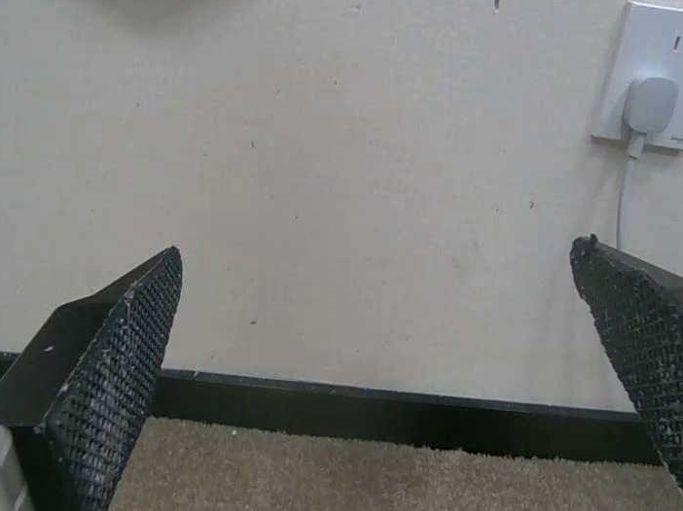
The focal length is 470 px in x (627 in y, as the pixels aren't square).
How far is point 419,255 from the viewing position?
1.595ft

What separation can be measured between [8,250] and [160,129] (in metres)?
0.211

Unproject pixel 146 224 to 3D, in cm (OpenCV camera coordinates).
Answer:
(-20.2, -2.4, 48.4)

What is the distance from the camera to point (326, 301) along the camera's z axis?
512mm

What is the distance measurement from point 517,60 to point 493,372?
26.4cm

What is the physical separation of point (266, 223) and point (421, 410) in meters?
0.245

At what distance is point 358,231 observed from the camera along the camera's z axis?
47.9 cm

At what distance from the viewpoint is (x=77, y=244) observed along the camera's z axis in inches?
19.45

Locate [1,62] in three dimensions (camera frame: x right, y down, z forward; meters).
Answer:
(-0.311, -0.133, 0.422)

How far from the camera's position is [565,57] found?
0.405 metres

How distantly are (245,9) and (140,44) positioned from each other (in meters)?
0.099

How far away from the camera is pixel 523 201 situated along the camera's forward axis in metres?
0.458

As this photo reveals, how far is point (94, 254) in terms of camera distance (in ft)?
1.637

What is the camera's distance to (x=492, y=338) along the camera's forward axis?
52.1 centimetres

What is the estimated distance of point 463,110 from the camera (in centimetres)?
42.6

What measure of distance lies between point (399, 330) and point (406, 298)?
32 mm

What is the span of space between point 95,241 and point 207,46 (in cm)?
20.7

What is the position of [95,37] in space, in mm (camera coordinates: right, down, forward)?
(-219, -146, 413)
